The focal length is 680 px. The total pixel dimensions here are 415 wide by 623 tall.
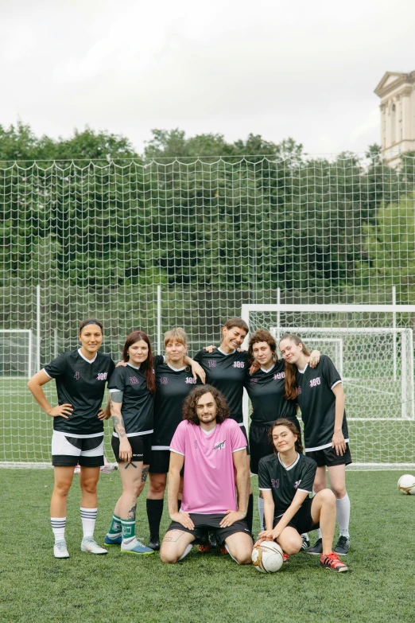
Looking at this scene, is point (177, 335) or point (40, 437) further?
point (40, 437)

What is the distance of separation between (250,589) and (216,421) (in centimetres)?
115

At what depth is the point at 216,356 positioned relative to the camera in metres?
4.88

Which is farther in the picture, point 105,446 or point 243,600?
point 105,446

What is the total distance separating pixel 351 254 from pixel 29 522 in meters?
12.7

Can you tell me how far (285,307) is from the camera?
310 inches

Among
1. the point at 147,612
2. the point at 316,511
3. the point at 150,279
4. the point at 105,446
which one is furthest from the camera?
the point at 150,279

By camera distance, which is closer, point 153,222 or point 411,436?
point 411,436

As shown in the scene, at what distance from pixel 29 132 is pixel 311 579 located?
34460 millimetres

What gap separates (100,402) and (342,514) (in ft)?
5.89

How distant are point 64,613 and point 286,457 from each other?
164 cm

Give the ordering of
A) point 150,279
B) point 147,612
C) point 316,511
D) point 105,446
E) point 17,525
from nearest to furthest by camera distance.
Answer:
point 147,612 → point 316,511 → point 17,525 → point 105,446 → point 150,279

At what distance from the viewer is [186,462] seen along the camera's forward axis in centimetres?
450

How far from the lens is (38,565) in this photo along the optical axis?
4.25m

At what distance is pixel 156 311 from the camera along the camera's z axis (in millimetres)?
17953

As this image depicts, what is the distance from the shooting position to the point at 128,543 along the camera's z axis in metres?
4.56

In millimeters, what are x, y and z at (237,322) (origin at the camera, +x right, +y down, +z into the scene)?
(206, 77, 4691)

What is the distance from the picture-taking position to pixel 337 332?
12531 millimetres

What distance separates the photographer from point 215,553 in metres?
4.61

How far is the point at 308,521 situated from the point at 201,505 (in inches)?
27.8

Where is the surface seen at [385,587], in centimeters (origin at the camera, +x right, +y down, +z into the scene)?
(99, 154, 378)

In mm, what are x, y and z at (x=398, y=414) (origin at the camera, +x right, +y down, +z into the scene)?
(3631, 1963, 12891)

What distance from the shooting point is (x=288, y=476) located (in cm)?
431
